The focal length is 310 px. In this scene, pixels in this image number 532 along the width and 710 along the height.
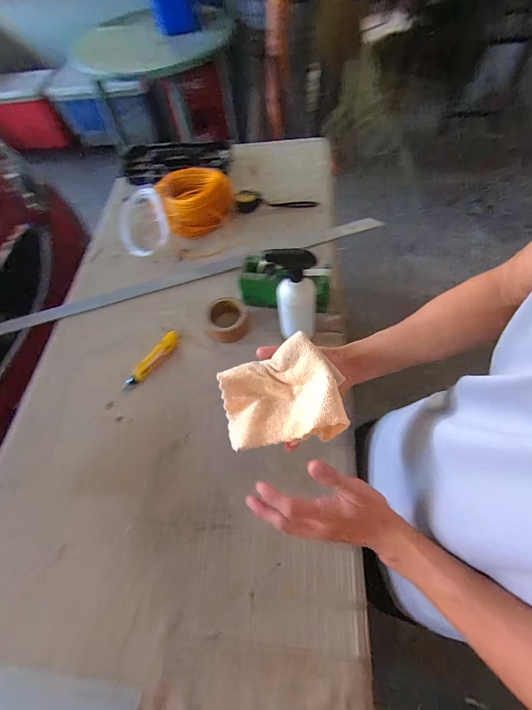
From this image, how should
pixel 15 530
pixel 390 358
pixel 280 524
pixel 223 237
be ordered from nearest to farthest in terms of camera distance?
pixel 280 524 → pixel 390 358 → pixel 15 530 → pixel 223 237

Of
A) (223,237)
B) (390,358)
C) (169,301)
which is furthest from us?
(223,237)

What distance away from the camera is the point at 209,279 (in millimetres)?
813

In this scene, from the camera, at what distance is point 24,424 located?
0.633 metres

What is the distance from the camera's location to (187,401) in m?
0.649

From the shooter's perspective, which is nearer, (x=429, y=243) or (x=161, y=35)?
(x=429, y=243)

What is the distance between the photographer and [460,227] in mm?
935

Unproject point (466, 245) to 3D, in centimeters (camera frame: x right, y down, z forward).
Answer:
(63.3, -34.5, 97.9)

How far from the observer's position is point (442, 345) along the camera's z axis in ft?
1.237

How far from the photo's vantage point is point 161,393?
66.3 centimetres

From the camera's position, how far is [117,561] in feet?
1.727

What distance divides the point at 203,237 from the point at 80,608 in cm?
84.0

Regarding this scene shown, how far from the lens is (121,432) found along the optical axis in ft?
2.081

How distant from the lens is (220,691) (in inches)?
16.95

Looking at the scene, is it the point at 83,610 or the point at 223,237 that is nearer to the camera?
the point at 83,610

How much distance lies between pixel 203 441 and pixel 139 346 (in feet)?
0.933

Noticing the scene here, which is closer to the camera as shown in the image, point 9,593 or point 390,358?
point 390,358

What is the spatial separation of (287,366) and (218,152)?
95.3 centimetres

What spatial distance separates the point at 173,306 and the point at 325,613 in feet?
2.221

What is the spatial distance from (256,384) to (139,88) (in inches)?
105.99

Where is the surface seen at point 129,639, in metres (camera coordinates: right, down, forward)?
(-0.205, 0.427, 0.465)

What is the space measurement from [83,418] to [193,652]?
1.490 feet

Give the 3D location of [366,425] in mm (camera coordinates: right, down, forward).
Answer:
(257, 181, 788)
